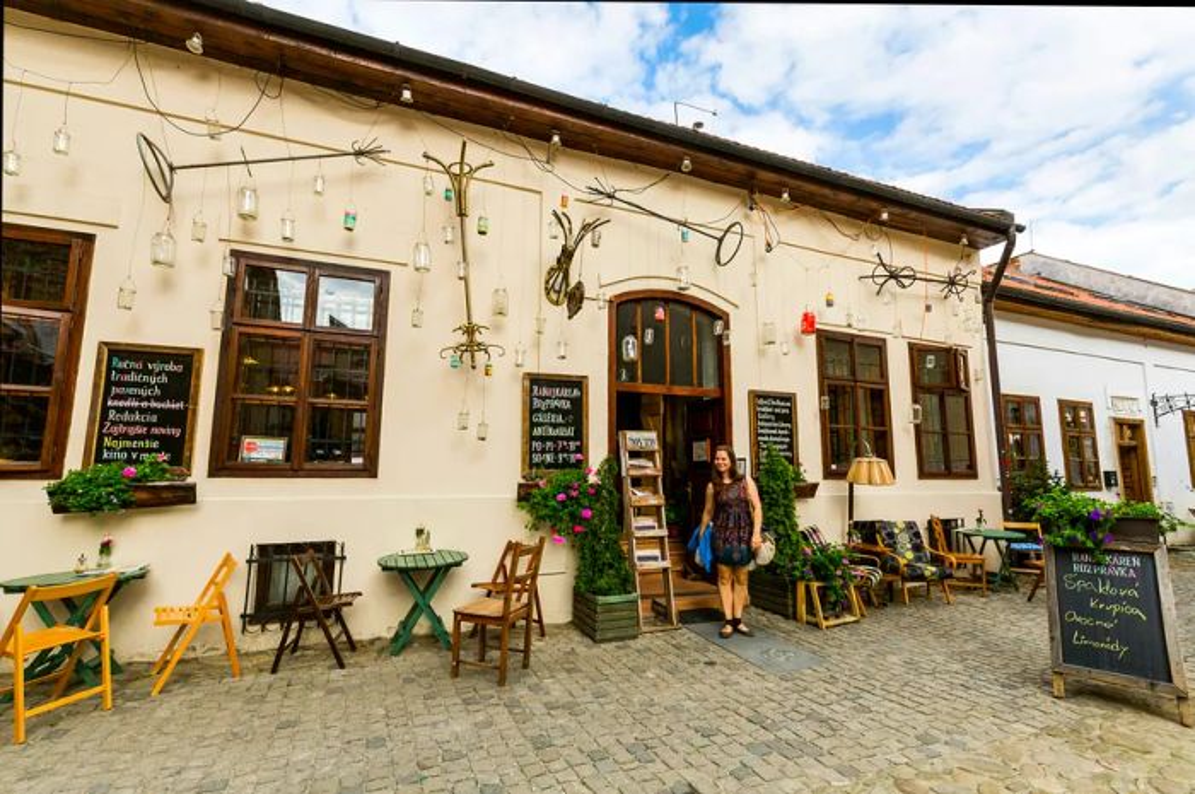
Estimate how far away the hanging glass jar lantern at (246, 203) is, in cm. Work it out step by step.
Opposite edges: (249, 186), (248, 219)
True size ≈ 26.6 cm
Apparent size = √((249 - 248)² + (219 - 186)²) = 33 px
Focal length ≈ 610 px
Distance = focal length × true size / apparent size = 610 × 26.6 / 33 = 491.7 cm
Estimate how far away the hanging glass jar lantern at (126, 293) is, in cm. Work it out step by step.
Opposite edges: (129, 276), (124, 310)
True size ≈ 26.6 cm
Apparent size = √((129 - 124)² + (310 - 276)²) = 34 px
Distance = focal length × true size / apparent size = 610 × 26.6 / 34 = 477.2 cm
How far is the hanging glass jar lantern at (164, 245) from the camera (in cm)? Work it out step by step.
Opposite edges: (165, 227), (165, 267)
True size ≈ 31.0 cm
Apparent size = 267 - 227 = 40 px
Distance = focal length × true size / apparent size = 610 × 31.0 / 40 = 472.8 cm
